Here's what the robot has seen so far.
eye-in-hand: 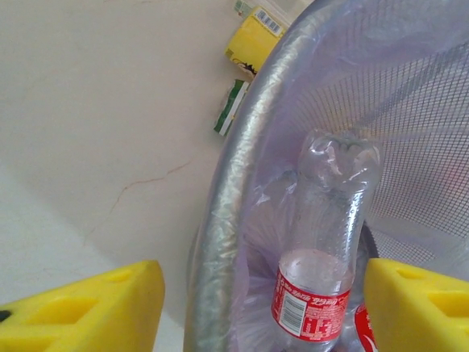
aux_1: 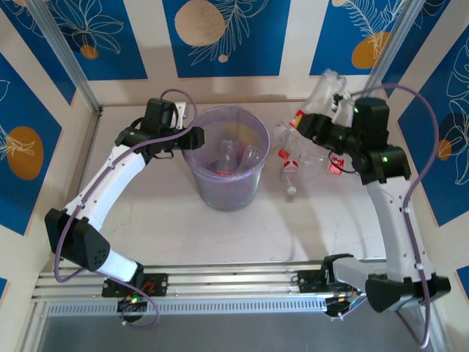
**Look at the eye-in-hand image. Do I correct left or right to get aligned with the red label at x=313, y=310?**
Right

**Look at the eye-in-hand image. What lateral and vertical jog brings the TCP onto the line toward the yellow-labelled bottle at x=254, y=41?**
0.8 centimetres left, 3.8 centimetres up

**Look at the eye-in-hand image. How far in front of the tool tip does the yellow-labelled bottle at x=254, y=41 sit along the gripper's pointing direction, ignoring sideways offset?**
About 28.2 centimetres

